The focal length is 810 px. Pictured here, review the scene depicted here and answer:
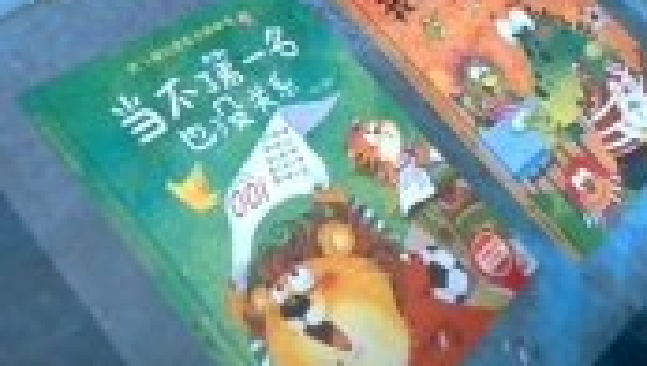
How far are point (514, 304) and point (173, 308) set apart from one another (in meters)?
0.041

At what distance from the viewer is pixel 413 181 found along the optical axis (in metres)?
0.100

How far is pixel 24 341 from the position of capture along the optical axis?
0.224 ft

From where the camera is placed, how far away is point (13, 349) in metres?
0.067

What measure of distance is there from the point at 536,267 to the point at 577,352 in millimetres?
11

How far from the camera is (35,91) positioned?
75mm

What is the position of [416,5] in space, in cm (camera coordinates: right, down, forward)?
(1.2, -2.5, 11.6)

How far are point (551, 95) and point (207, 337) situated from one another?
0.207 ft

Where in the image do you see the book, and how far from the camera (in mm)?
[375,169], 99 mm

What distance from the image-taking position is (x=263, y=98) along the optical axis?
0.097 metres

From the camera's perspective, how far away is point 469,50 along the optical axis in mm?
116

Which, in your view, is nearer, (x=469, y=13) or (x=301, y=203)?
(x=301, y=203)

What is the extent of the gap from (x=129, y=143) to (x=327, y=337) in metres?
0.029

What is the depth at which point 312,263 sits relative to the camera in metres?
0.089

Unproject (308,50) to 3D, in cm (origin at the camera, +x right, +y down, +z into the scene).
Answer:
(-0.2, -1.7, 10.4)

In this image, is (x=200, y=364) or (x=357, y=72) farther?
(x=357, y=72)

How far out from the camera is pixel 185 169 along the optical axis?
8.8 centimetres
